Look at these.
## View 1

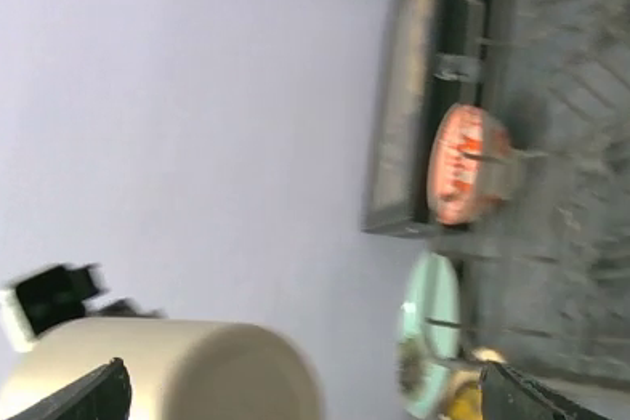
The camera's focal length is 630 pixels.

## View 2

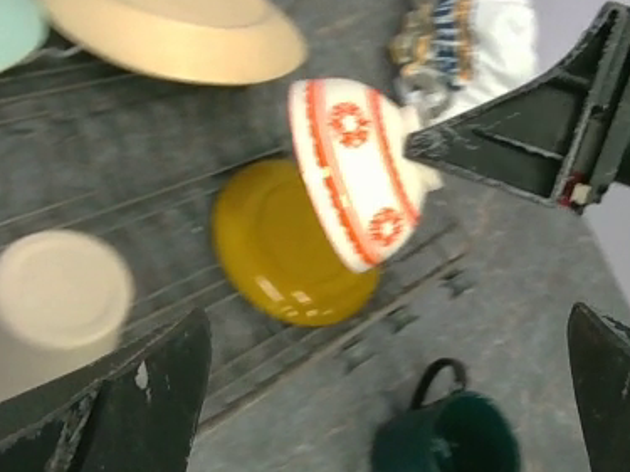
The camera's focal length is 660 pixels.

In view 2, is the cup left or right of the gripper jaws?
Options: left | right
right
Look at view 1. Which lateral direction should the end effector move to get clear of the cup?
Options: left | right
right
